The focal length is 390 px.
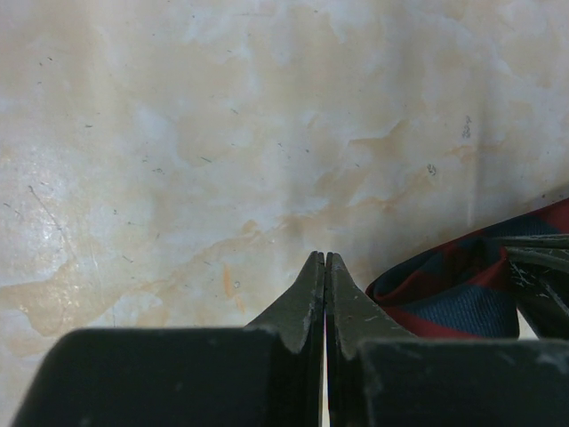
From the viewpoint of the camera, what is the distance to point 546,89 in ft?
0.566

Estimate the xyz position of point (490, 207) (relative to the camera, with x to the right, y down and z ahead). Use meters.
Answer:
(0.102, -0.003, 0.180)

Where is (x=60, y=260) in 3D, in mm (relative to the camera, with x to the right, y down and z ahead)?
(-87, 18, 158)

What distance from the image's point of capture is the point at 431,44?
0.528ft

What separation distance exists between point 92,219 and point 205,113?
60 mm

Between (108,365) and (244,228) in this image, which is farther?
(244,228)

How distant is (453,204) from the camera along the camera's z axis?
0.177 metres

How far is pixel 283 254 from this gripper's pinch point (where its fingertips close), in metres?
0.027

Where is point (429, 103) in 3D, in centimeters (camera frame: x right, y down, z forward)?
(6.5, -4.9, 16.6)

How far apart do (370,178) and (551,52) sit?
108 millimetres

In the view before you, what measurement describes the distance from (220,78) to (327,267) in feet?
0.277

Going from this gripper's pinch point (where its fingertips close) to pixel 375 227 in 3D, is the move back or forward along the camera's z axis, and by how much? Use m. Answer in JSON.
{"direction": "forward", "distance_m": 0.025}

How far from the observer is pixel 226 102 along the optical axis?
155 millimetres

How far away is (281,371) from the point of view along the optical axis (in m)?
0.040

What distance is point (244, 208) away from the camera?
0.164 meters

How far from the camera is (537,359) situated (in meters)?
0.030

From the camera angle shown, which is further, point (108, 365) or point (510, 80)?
point (510, 80)

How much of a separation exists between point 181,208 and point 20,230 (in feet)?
0.191

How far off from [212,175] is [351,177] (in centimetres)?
5.9

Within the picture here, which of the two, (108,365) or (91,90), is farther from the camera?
(91,90)

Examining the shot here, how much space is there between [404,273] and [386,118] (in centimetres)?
6.9

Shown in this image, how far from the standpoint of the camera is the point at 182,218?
0.161 meters

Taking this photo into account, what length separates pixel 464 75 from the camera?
16.6 cm

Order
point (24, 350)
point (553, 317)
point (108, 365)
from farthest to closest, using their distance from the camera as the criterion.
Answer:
point (24, 350), point (553, 317), point (108, 365)

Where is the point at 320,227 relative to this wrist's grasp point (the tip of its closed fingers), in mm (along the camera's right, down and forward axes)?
(0, -13, 22)

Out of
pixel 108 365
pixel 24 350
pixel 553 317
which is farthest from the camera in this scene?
pixel 24 350

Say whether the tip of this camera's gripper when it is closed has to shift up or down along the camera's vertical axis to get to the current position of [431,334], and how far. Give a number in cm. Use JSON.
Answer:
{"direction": "down", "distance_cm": 2.6}
